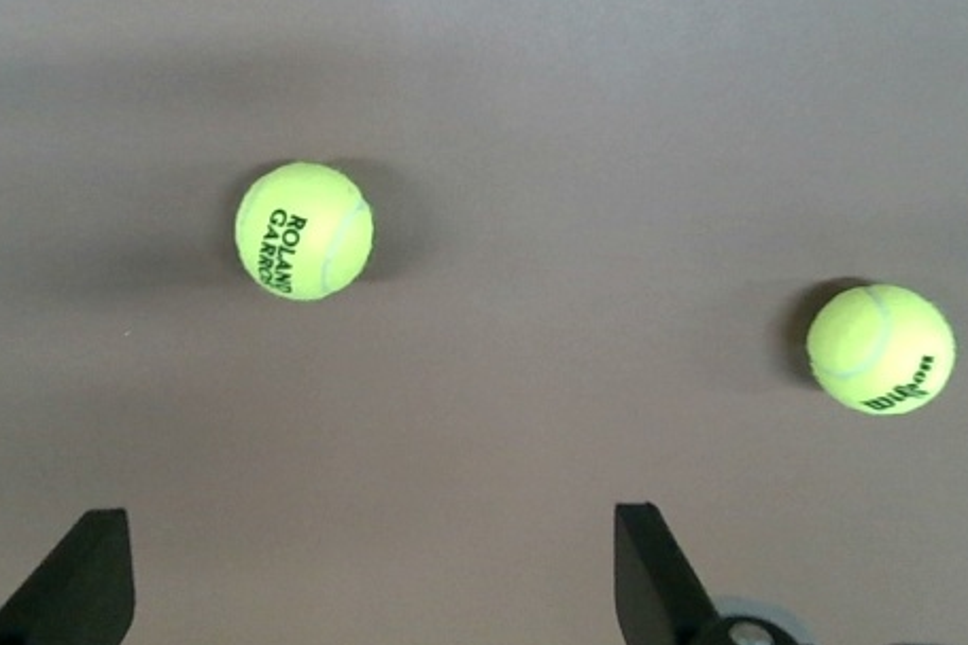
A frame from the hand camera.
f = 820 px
(1) More than 2 inches wide: is that true of the tennis ball at (302,228)? Reply YES or NO.
Solution: YES.
